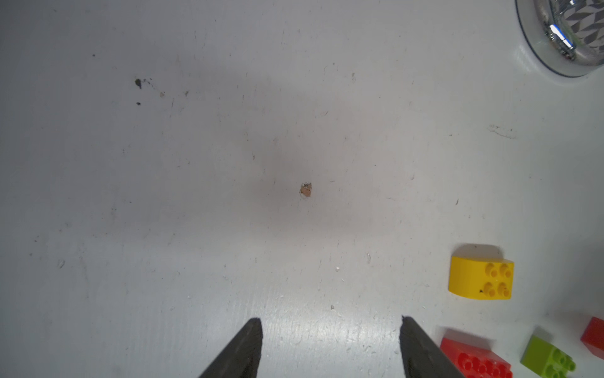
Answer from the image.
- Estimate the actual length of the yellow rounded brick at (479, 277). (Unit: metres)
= 0.058
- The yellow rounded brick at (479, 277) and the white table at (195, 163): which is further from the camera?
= yellow rounded brick
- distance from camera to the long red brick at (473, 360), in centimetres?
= 19.3
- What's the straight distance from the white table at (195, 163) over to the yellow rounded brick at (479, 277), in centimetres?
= 25.1
